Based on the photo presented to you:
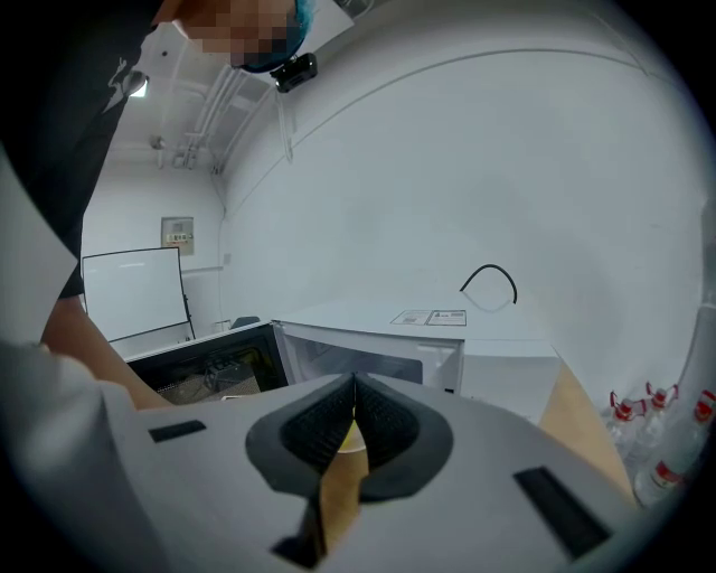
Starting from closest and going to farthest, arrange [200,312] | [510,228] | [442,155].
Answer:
[510,228] < [442,155] < [200,312]

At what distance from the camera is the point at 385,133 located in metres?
0.624

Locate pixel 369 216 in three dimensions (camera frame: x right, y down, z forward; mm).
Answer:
(54, -320, 736)

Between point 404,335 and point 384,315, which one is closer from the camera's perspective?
point 404,335

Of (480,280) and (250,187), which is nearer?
(480,280)

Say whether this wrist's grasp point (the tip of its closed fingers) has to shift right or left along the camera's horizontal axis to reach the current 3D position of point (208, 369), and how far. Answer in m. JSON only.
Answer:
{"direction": "left", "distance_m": 0.249}

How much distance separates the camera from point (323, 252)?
919mm

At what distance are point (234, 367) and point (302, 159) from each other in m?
1.201

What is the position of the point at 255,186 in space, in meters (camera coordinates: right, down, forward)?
(-0.949, -0.934, 1.295)

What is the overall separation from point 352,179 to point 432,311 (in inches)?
30.69

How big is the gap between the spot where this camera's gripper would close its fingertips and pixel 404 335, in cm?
8.8

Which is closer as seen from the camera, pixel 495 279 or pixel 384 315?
pixel 384 315

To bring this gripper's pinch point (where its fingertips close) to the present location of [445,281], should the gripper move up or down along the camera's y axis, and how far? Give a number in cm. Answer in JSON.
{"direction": "up", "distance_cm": 7.3}

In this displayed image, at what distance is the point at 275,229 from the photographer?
1158mm

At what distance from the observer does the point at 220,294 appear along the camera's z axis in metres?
1.856

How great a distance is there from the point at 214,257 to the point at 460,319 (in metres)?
2.592

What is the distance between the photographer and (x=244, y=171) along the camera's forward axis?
1.428 metres

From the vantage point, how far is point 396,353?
18.1 cm

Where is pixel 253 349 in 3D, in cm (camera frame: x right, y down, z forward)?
(-19.5, 11.8, 27.7)

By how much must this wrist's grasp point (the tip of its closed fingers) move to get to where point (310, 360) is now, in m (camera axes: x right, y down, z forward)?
(-0.104, 0.122, 0.265)

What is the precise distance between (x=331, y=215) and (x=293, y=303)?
2.142 feet

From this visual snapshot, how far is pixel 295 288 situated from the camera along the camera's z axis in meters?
1.102

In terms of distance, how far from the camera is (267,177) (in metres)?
1.166

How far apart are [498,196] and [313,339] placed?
717mm

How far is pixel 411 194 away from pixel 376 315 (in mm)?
583

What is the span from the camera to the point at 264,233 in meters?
1.255

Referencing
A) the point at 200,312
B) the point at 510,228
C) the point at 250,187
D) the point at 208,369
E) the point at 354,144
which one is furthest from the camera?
the point at 200,312
